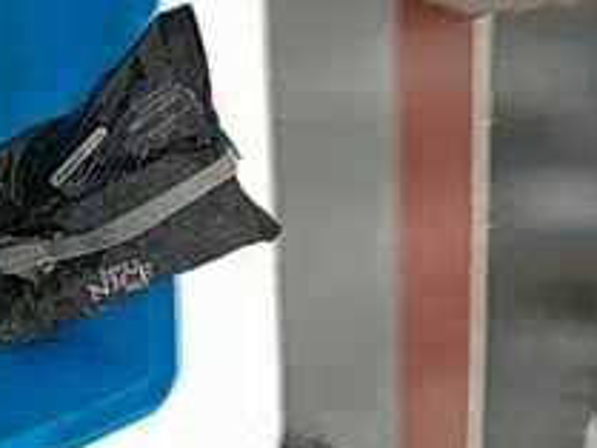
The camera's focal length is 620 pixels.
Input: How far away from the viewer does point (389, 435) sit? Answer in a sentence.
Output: In this image, the depth of point (389, 435) is roughly 245.3 centimetres.
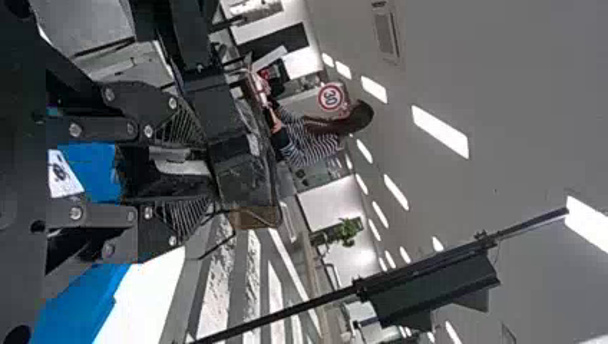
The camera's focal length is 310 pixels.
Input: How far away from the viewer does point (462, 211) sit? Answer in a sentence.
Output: In this image, the depth of point (462, 211) is roughly 398.0 centimetres.
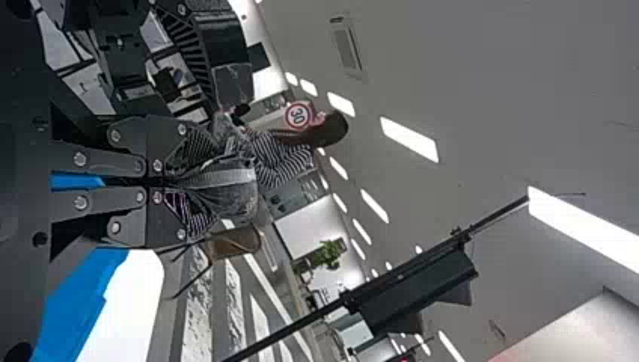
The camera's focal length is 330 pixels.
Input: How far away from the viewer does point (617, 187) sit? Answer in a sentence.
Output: In this image, the depth of point (617, 187) is roughly 178.3 centimetres.
